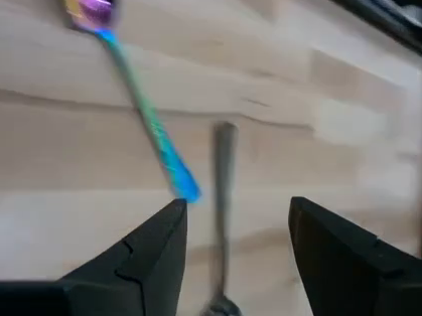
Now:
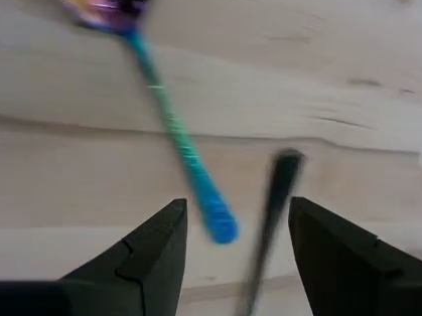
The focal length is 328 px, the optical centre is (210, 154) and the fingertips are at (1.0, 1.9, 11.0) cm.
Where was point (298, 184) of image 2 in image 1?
[235, 150]
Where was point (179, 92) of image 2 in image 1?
[144, 78]
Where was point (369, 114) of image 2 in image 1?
[271, 97]
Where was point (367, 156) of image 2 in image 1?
[277, 128]
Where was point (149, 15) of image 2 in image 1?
[117, 23]
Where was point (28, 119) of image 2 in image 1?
[32, 95]
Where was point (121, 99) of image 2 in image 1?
[102, 81]
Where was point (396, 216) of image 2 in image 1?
[312, 179]
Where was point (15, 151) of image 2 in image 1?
[20, 121]
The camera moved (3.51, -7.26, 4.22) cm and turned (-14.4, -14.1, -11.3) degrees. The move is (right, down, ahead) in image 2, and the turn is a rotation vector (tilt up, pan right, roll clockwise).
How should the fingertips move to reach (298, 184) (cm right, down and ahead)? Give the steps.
Same point in image 1: (235, 150)
Lens distortion: small
Corrected for the turn = (235, 150) rotated by (14.4, 14.1, 11.3) degrees = (331, 77)
Disparity in y = 77 - 184 = -107 px
Pixels from centre = 77 - 154 = -77 px
Depth = (focal length × move down - pixels from centre × move ahead) / disparity = (328 × (-7.26) - (-77) × 4.22) / (-107) = (-2381.28 - (-324.94)) / (-107) = -2056.34 / (-107) = 19.2 cm
Right of the camera = (x - centre x) × depth / focal length = (298 - 210) × 19.2 / 328 = 5.2 cm
Down from the camera = (y - centre y) × depth / focal length = (184 - 154) × 19.2 / 328 = 1.8 cm
From the fingertips = (right, down, depth) - fingertips = (5.2, 1.8, 19.2) - (1.0, 1.9, 11.0) = (4.2, -0.1, 8.2) cm
Between the fingers? no
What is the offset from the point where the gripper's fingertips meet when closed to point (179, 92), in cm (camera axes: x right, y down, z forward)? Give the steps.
Same point in image 1: (144, 78)
Lens distortion: small
Corrected for the turn = (144, 78) rotated by (14.4, 14.1, 11.3) degrees = (249, -19)
Disparity in y = -19 - 92 = -111 px
Pixels from centre = -19 - 154 = -173 px
Depth = (focal length × move down - pixels from centre × move ahead) / disparity = (328 × (-7.26) - (-173) × 4.22) / (-111) = (-2381.28 - (-730.06)) / (-111) = -1651.22 / (-111) = 14.9 cm
Right of the camera = (x - centre x) × depth / focal length = (179 - 210) × 14.9 / 328 = -1.4 cm
Down from the camera = (y - centre y) × depth / focal length = (92 - 154) × 14.9 / 328 = -2.8 cm
From the fingertips = (right, down, depth) - fingertips = (-1.4, -2.8, 14.9) - (1.0, 1.9, 11.0) = (-2.4, -4.7, 3.9) cm
Between the fingers? no
